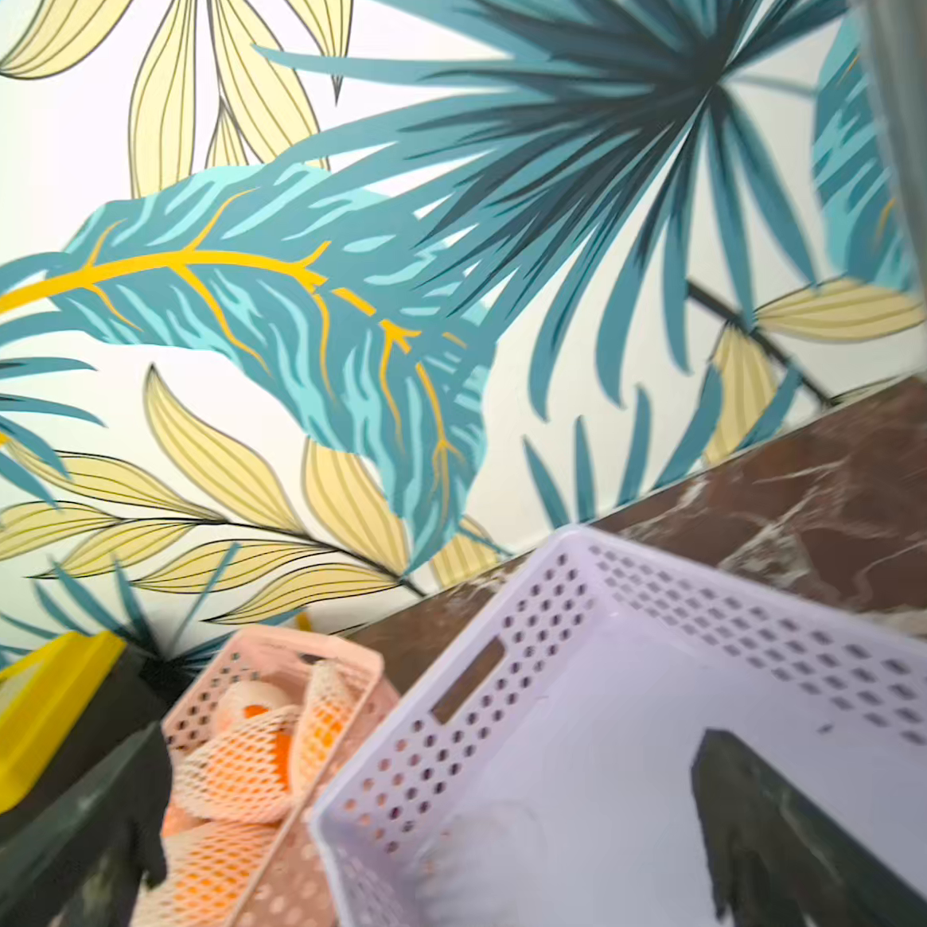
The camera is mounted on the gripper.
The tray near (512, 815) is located 30.6 cm from the end effector's fingertips.
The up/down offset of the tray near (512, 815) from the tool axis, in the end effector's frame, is 26.1 cm down.
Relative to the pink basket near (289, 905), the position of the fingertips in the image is higher.
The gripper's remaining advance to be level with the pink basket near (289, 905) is 12.1 cm.
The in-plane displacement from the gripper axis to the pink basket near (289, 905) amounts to 8.8 cm left and 30.2 cm down.
